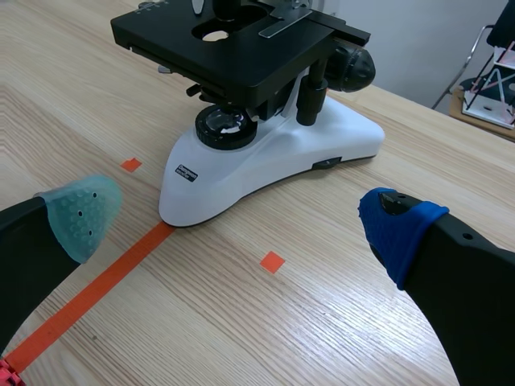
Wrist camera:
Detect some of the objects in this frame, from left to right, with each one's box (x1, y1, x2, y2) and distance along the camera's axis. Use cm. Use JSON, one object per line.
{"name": "orange tape strip", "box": [5, 222, 175, 373], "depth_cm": 27.2}
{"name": "white and black microscope", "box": [111, 0, 384, 227], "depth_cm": 21.3}
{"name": "orange tape strip", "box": [121, 158, 142, 172], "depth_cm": 39.7}
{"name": "orange square sticker", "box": [260, 252, 286, 273], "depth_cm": 32.9}

